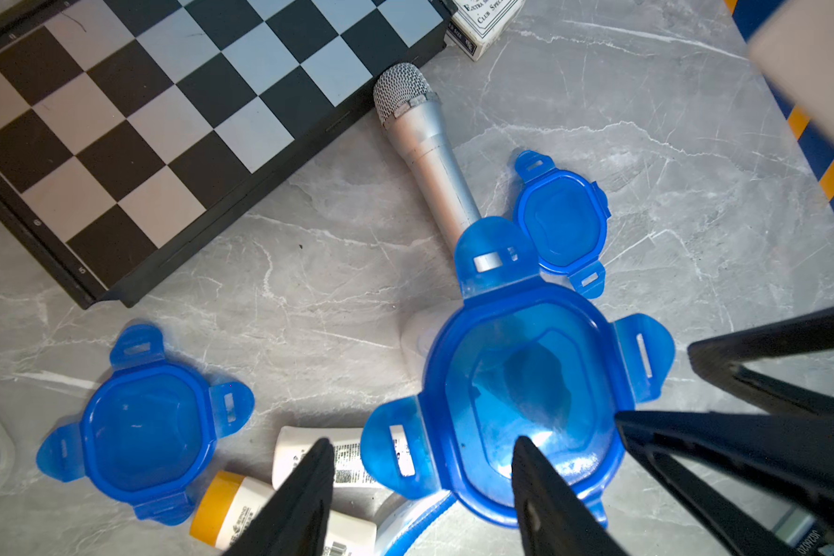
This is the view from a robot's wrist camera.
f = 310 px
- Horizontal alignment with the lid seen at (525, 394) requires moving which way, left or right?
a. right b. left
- a. right
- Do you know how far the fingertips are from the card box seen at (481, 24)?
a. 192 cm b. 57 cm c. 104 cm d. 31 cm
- d. 31 cm
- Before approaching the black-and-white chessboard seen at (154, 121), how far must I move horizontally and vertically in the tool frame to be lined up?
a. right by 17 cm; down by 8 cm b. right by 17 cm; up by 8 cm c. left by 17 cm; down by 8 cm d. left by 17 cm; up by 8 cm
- d. left by 17 cm; up by 8 cm
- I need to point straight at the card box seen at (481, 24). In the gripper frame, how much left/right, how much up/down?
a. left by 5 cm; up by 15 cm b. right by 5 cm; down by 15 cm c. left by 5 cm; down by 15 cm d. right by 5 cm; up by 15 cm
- d. right by 5 cm; up by 15 cm
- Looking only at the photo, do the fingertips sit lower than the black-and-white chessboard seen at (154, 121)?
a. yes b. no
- a. yes
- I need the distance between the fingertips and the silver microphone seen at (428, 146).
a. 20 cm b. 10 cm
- a. 20 cm
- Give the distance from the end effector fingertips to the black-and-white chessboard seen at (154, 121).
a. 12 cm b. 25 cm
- b. 25 cm
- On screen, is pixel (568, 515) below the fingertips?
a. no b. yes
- b. yes
